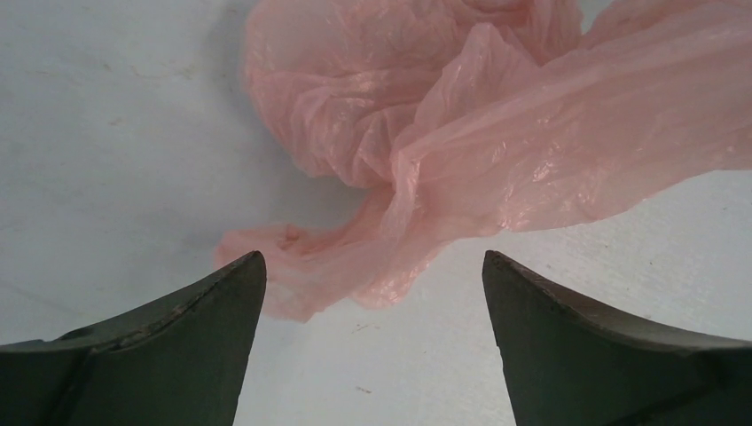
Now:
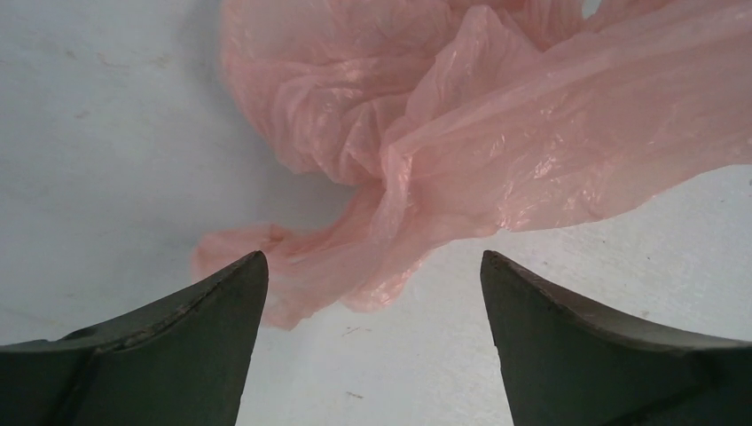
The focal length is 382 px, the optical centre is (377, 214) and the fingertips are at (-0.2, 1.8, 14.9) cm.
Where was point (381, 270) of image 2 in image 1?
[389, 268]
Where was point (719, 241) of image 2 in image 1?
[721, 248]
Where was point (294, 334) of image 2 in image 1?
[309, 327]
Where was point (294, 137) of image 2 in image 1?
[311, 143]
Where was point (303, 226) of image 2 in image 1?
[317, 226]
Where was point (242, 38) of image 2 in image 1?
[263, 52]
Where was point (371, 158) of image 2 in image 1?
[381, 163]
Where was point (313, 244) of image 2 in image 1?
[326, 243]
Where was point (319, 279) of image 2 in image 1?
[332, 274]
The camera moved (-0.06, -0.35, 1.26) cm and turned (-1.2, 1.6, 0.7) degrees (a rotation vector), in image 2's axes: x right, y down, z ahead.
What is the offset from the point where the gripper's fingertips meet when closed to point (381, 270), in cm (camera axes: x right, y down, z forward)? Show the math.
In image 1: (389, 268)
Lens distortion: small
With the camera's turn undone = (389, 268) rotated by (1.2, -1.6, -0.7) degrees = (379, 260)
Disparity in y = 260 − 270 = -10 px
Pixels from centre = 260 − 214 = 46 px
Depth = (focal length × move down − pixels from centre × move ahead) ÷ disparity = (382 × (-0.35) − 46 × 1.26) ÷ (-10) = (-133.7 − 57.96) ÷ (-10) = -191.66 ÷ (-10) = 19.2 cm
Right of the camera = (x − centre x) × depth ÷ focal length = (381 − 377) × 19.2 ÷ 382 = 0.2 cm
Down from the camera = (y − centre y) × depth ÷ focal length = (270 − 214) × 19.2 ÷ 382 = 2.8 cm
Offset = (right, down, depth) − fingertips = (0.2, 2.8, 19.2) − (-0.2, 1.8, 14.9) = (0.4, 1.0, 4.3) cm
If I closed now, would that point be between the fingertips? no
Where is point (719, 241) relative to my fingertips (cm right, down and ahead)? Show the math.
In image 1: (721, 248)
Lens distortion: small
With the camera's turn undone = (721, 248) rotated by (1.2, -1.6, -0.7) degrees = (702, 235)
Disparity in x = 702 − 719 = -17 px
Pixels from centre = 702 − 377 = 325 px
Depth = (focal length × move right − pixels from centre × move ahead) ÷ disparity = (382 × (-0.06) − 325 × 1.26) ÷ (-17) = (-22.92 − 409.5) ÷ (-17) = -432.42 ÷ (-17) = 25.4 cm
Right of the camera ≈ 23.0 cm
Down from the camera ≈ 1.8 cm
Offset = (right, down, depth) − fingertips = (23.0, 1.8, 25.4) − (-0.2, 1.8, 14.9) = (23.2, 0.0, 10.5) cm
If I closed now, would that point be between the fingertips? no
